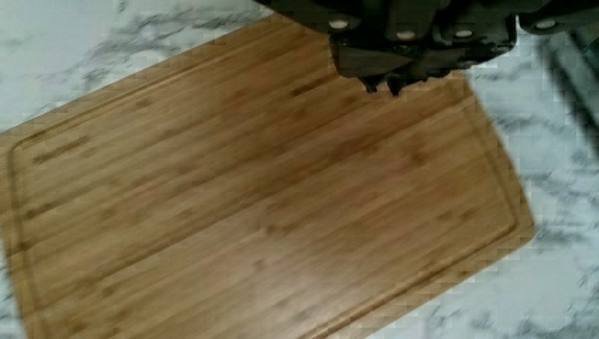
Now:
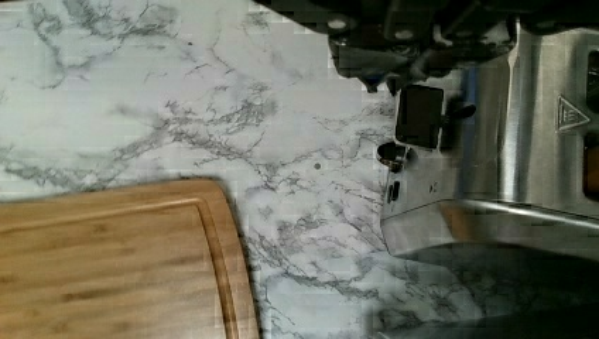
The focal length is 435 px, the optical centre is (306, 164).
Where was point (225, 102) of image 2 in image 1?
out of view
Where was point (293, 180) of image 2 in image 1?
out of view
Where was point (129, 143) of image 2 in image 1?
out of view
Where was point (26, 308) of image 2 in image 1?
[265, 112]
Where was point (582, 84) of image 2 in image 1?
out of view
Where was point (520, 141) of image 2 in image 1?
out of view
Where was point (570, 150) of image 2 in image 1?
out of view
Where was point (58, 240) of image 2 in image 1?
[268, 56]
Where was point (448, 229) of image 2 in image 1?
out of view
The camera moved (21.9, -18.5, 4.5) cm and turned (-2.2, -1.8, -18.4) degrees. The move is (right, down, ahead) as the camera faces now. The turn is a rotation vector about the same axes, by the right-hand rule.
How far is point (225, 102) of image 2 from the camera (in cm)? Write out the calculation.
Same point in image 1: out of view, so can't triangulate
Estimated depth: about 41.8 cm
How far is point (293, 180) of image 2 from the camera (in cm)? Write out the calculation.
Same point in image 1: out of view, so can't triangulate
Estimated depth: about 40.8 cm
